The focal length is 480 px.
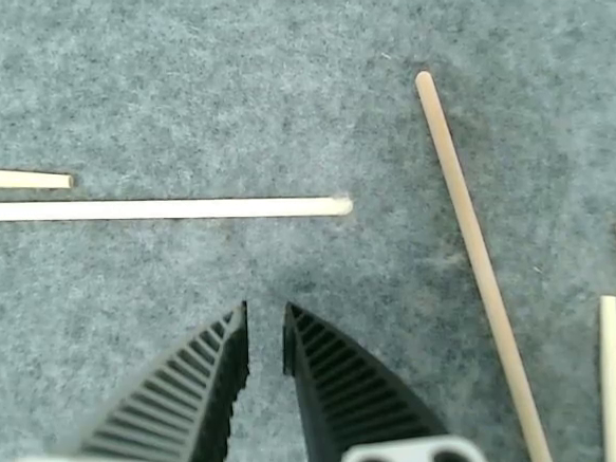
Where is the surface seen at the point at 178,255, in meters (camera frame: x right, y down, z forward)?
(-0.049, 0.009, 0.178)

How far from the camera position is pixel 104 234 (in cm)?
17.7

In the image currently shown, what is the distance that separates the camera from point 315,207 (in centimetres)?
18.1

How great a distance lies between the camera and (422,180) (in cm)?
18.6

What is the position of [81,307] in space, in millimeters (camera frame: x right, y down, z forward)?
(-84, 28, 175)

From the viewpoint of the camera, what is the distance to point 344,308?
179 mm

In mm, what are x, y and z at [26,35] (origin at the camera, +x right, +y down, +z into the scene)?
(-110, -77, 186)

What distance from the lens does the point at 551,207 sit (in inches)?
7.34

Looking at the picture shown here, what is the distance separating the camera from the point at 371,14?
0.192 metres

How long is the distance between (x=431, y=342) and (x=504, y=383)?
0.031 m

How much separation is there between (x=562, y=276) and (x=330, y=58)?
0.122 meters

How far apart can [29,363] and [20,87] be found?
0.105 metres

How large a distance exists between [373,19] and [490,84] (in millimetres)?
53

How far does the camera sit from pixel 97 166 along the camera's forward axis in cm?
18.1

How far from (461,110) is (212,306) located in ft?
0.400

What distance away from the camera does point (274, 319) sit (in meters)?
0.177

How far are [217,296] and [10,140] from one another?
10.0cm

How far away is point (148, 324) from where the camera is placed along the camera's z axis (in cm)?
17.5
